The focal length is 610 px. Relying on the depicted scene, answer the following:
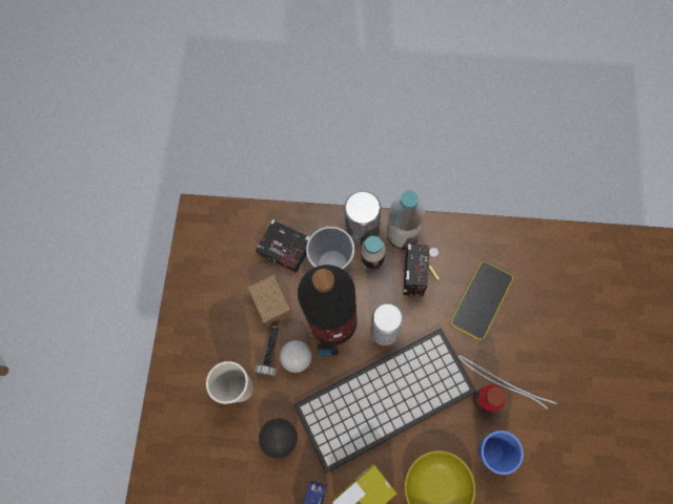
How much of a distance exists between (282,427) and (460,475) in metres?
0.317

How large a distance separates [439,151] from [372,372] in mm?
1051

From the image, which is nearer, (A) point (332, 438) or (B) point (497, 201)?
(A) point (332, 438)

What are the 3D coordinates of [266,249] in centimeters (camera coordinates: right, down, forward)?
(-13.2, -0.5, 115.7)

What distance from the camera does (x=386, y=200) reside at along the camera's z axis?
1907mm

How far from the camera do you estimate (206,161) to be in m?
1.973

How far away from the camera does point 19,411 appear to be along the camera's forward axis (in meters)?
1.759

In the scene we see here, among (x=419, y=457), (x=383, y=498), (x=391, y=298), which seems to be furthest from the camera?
(x=391, y=298)

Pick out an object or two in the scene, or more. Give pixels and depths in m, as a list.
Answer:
- can (362,216): 1.068 m
- box (283,246): 1.157 m
- bottle (372,253): 1.083 m

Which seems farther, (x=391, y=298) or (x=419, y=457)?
(x=391, y=298)

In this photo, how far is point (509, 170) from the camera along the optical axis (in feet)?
6.298

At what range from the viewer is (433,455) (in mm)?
1037

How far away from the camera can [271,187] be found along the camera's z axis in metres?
1.936

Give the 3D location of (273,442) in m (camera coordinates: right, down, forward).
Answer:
(-0.104, 0.317, 1.014)

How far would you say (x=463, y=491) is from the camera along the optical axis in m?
1.028

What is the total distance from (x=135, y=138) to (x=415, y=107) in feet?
3.036

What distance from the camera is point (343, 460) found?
1050 millimetres

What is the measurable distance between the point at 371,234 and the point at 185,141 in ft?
3.554
